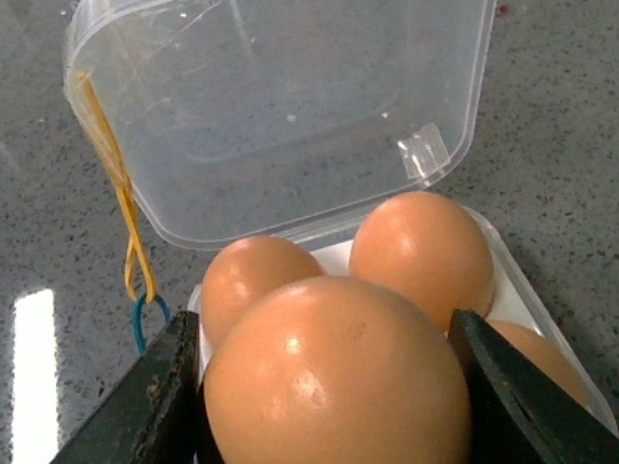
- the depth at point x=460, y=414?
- Approx. 8.3 cm
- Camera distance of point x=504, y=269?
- Approx. 17.6 cm
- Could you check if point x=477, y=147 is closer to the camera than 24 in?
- Yes
